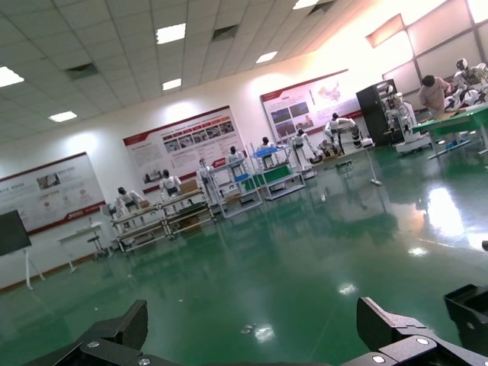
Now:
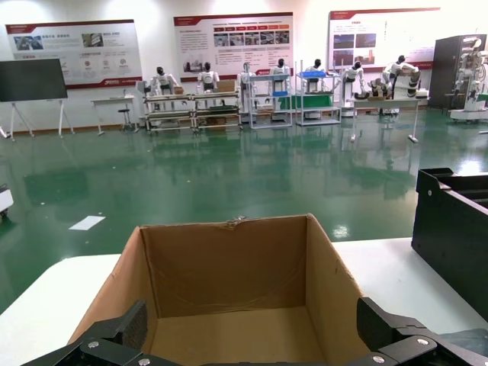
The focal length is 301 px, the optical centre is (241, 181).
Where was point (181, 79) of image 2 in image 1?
[144, 191]
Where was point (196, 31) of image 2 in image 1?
[147, 145]
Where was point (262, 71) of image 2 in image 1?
[218, 161]
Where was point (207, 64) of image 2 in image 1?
[165, 171]
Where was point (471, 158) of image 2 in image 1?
[435, 186]
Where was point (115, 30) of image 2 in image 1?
[69, 166]
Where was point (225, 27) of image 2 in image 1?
[172, 134]
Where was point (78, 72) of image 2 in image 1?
[39, 215]
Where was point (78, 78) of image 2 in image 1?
[39, 222]
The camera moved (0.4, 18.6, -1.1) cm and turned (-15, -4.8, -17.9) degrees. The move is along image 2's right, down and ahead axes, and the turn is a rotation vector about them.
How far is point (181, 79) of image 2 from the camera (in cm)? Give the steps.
Same point in image 1: (144, 191)
Lens distortion: small
With the camera's turn undone = (144, 191) rotated by (15, 4.8, 17.9) degrees = (182, 86)
Shift in y = 86 − 79 = 7 px, too small to triangulate
Depth by eye ≈ 745.7 cm
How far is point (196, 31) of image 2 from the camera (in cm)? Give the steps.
Same point in image 1: (147, 145)
Lens distortion: small
With the camera's turn undone = (147, 145) rotated by (15, 4.8, 17.9) degrees = (197, 38)
Shift in y = 38 − 31 = 7 px, too small to triangulate
Depth by eye ≈ 714.0 cm
